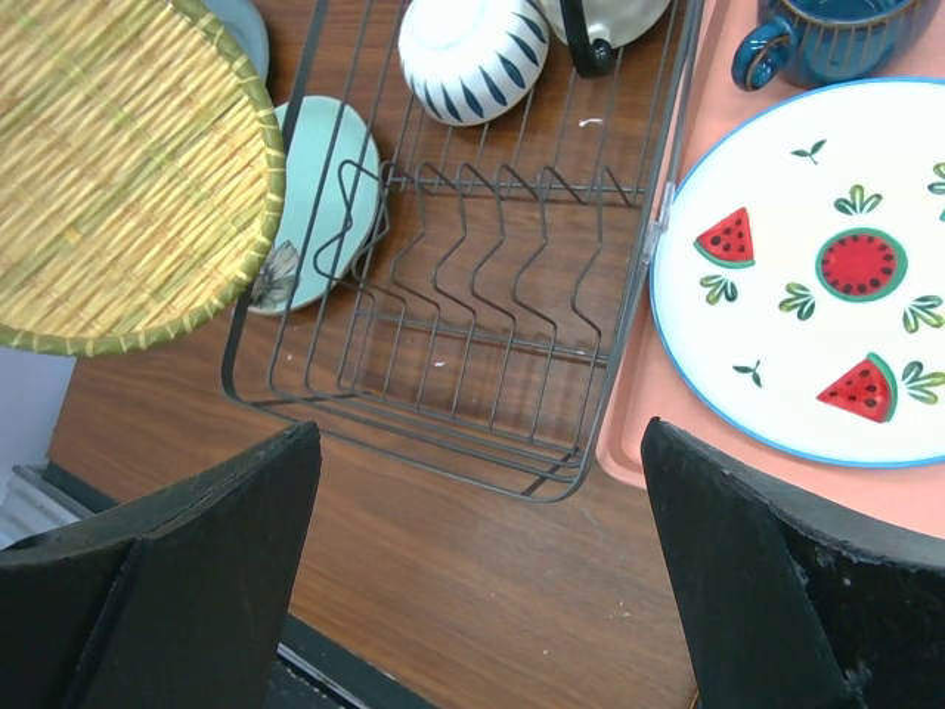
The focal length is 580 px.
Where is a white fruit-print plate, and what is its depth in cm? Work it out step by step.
Location: (799, 273)
Endpoints: (798, 98), (798, 455)
Apparent size = 455 - 98 = 357 px
Real size ≈ 19.7 cm
Distance from the camera = focal length × real size / apparent size = 580 × 19.7 / 357 = 32.0 cm
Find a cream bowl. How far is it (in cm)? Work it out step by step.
Location: (474, 55)
Endpoints: (400, 62), (544, 62)
Apparent size = 544 - 400 = 144 px
Real size ≈ 10.1 cm
Distance from the camera = focal length × real size / apparent size = 580 × 10.1 / 144 = 40.7 cm
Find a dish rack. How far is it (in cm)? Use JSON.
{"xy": [461, 353], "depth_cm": 43.1}
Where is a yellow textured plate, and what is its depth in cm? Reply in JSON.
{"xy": [142, 161], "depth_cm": 27.0}
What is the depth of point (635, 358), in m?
0.353
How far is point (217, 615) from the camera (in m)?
0.092
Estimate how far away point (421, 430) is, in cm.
43.7
